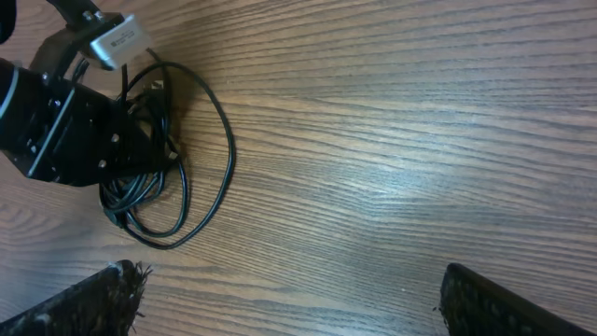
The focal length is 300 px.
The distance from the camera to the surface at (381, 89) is 10 in.
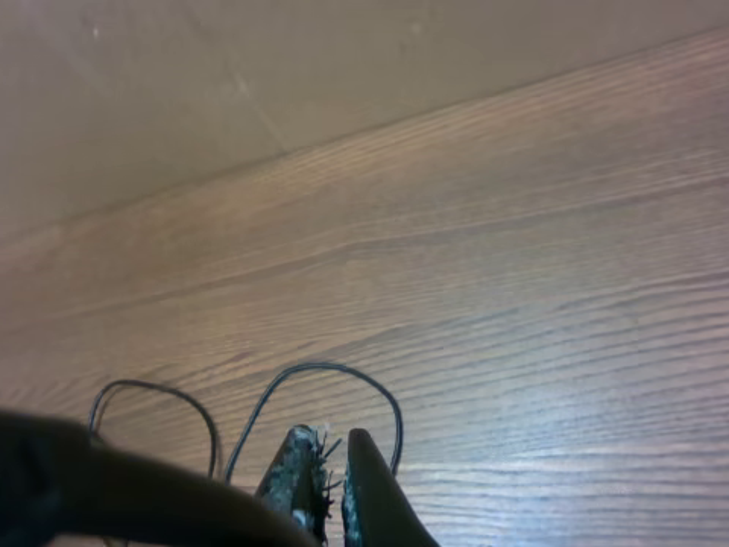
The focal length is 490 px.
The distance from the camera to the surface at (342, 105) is 22 in.
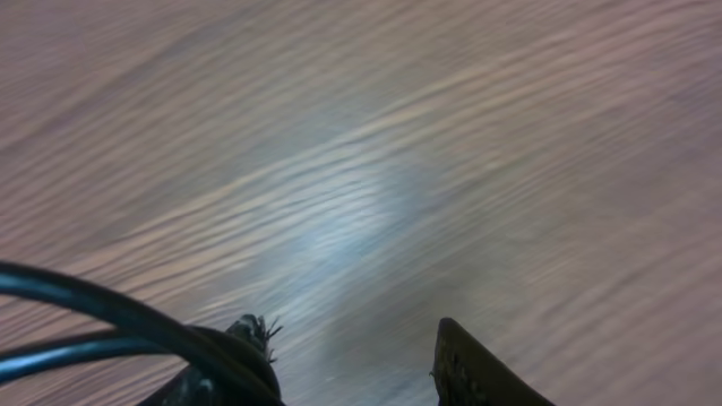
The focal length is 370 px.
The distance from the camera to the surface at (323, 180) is 10 in.
